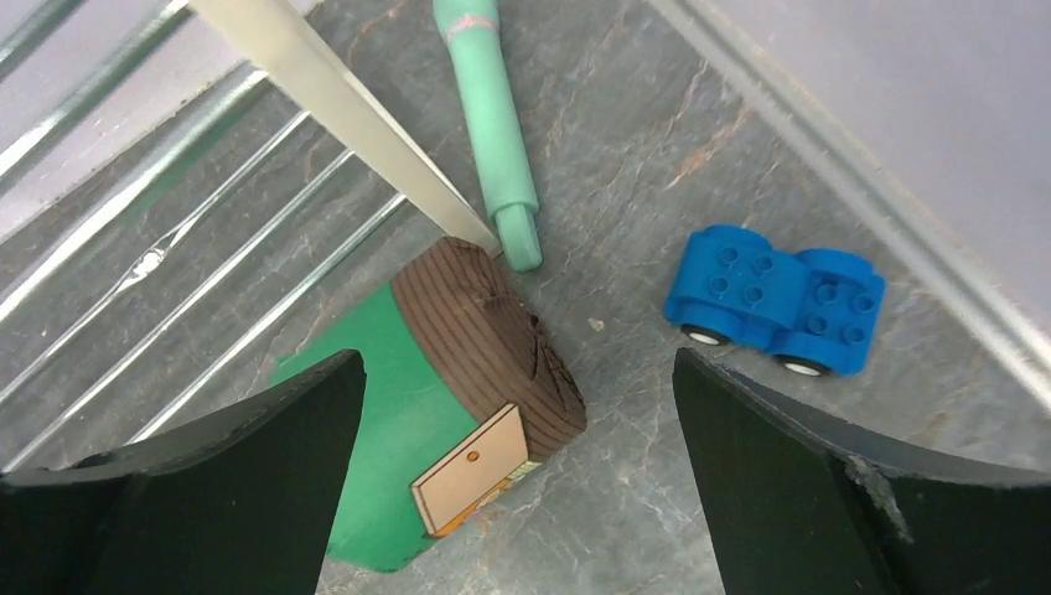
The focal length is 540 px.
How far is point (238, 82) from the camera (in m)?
0.462
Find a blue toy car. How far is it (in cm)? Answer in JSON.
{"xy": [790, 304], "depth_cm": 24.9}
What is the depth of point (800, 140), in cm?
30.6
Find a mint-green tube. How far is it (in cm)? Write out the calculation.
Position in the image: (501, 180)
Endpoints: (470, 137), (518, 127)
Apparent span = √((518 - 470)² + (137 - 127)²) = 49 px
Physical span ≈ 3.1 cm
Distance from the camera = focal length × physical span / apparent span = 540 × 3.1 / 49 = 34.2 cm
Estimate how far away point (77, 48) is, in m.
0.430
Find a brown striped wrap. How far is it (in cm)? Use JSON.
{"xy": [480, 334], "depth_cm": 21.4}
